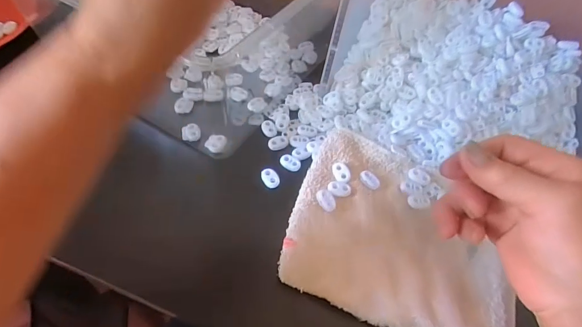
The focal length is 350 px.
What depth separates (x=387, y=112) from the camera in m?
0.416

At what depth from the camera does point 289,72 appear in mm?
457

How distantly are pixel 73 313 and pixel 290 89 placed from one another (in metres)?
0.674

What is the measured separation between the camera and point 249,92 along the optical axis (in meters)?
0.426

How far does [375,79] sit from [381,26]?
0.233 feet

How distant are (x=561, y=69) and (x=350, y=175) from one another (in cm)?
28.5

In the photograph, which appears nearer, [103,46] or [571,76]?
[103,46]

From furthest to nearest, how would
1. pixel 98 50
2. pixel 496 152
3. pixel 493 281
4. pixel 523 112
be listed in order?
1. pixel 523 112
2. pixel 493 281
3. pixel 496 152
4. pixel 98 50

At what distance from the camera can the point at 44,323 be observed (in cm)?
73.9

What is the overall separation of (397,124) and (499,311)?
198 mm

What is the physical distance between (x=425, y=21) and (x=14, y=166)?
1.394 feet

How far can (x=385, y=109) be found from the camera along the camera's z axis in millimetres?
411

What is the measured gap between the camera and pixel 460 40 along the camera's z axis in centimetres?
41.0

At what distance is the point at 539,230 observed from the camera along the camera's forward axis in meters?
0.209

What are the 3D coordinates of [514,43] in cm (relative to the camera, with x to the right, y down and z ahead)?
(25.9, -13.9, 41.0)

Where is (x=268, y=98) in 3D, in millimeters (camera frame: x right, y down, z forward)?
(-27, -77, 422)

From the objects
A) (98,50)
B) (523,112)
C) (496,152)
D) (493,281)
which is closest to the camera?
(98,50)

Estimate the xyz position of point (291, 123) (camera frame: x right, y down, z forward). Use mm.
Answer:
(0, -46, 410)

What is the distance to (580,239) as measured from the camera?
0.643 feet

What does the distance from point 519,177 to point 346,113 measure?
8.65 inches

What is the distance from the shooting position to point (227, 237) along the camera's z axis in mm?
396

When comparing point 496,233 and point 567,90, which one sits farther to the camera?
point 567,90

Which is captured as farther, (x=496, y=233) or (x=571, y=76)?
(x=571, y=76)
